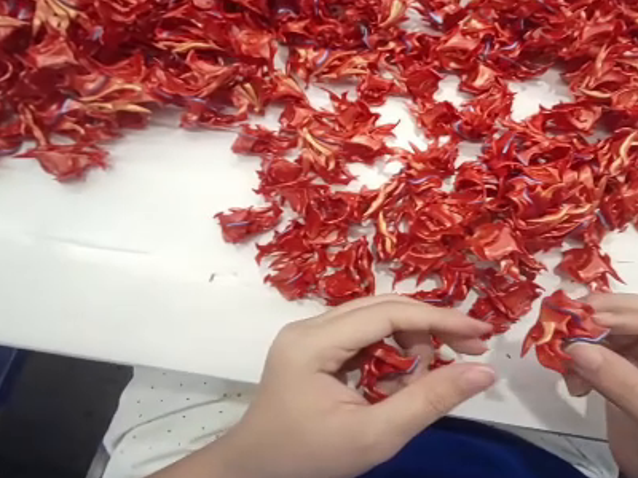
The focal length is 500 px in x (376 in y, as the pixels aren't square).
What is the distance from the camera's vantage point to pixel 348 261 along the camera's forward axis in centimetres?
27.2

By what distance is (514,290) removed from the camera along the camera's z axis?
9.88 inches

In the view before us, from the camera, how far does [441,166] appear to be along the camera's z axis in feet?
0.89

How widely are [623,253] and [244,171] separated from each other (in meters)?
0.23

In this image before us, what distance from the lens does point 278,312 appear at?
0.28 meters

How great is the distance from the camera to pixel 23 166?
0.31 meters

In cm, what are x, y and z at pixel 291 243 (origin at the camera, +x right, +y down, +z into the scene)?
(-1.3, 0.3, 27.3)

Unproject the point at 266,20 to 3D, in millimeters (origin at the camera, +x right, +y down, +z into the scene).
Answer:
(-30, -174, 295)

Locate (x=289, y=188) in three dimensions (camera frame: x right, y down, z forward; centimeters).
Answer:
(-1.4, -3.6, 26.9)

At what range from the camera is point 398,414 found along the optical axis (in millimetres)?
183

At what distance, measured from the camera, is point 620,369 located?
0.18 meters

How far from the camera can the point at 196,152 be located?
0.30 meters

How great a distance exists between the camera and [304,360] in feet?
0.63

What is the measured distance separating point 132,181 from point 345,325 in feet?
0.60
